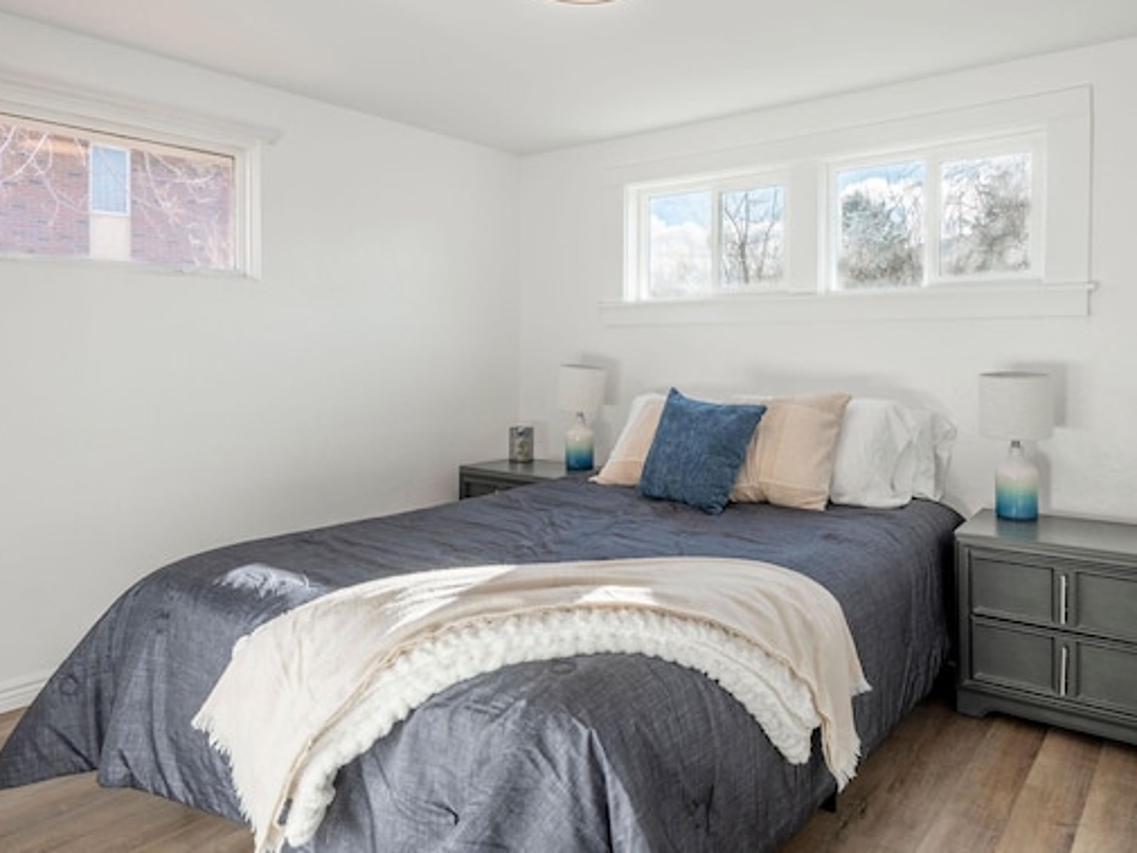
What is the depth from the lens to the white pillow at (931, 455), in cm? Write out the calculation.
Edge pixels: (933, 411), (934, 501)
Actual span across the view: about 34.8 cm
Apparent span = sqrt((934 - 933)^2 + (501 - 411)^2) = 90 px
Focal length: about 830 px
Distance from the camera = focal length * actual span / apparent span = 830 * 34.8 / 90 = 320.9 cm
